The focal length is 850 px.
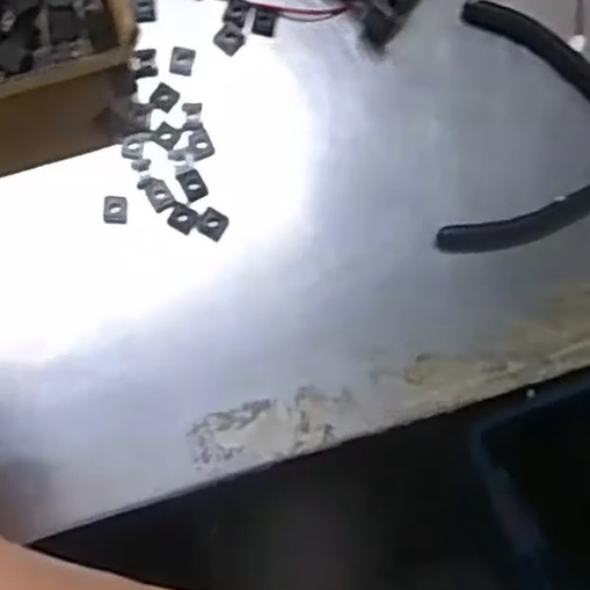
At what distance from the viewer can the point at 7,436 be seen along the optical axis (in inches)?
15.54

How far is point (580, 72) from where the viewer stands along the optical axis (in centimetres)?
45.7

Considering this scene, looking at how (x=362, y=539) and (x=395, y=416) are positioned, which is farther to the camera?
(x=362, y=539)

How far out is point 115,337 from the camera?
40.6 cm

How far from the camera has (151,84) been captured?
0.432 m

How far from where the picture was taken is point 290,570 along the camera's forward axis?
0.898 m

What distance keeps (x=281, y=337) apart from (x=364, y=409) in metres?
0.053

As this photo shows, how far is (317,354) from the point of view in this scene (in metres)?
0.414

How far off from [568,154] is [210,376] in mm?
211

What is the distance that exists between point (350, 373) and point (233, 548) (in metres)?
0.551

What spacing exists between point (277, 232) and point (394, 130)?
83 millimetres

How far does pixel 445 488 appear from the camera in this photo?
2.865 feet

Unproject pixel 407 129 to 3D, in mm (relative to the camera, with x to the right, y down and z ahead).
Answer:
(57, -84, 445)

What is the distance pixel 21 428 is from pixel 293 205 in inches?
6.76

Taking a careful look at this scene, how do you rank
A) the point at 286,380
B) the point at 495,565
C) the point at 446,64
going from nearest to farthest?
the point at 286,380 < the point at 446,64 < the point at 495,565

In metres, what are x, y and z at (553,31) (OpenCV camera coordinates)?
(0.132, -0.135, 0.460)

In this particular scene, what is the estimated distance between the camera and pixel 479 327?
0.425 meters

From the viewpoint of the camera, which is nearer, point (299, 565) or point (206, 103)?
point (206, 103)

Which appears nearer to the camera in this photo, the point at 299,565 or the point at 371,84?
the point at 371,84

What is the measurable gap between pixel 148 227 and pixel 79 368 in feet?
0.252

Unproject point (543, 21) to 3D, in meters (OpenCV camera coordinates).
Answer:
(0.128, -0.142, 0.464)

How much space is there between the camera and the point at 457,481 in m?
0.870

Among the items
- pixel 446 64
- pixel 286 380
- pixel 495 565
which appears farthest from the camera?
pixel 495 565
